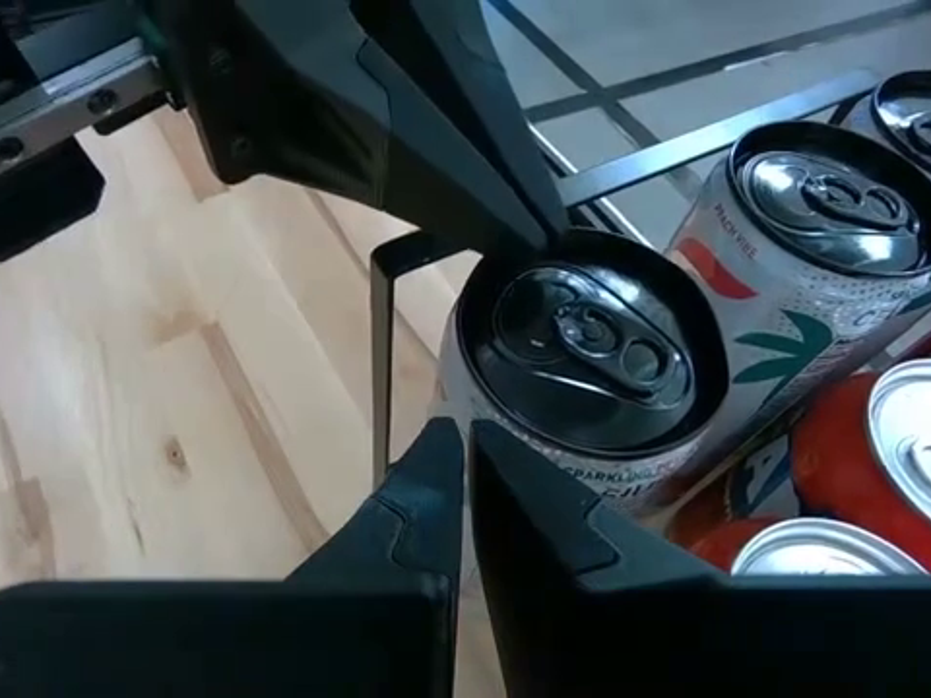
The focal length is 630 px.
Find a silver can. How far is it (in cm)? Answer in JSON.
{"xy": [815, 235], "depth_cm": 14.5}
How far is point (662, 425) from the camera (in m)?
0.12
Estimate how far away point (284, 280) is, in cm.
37.7
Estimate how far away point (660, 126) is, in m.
1.77
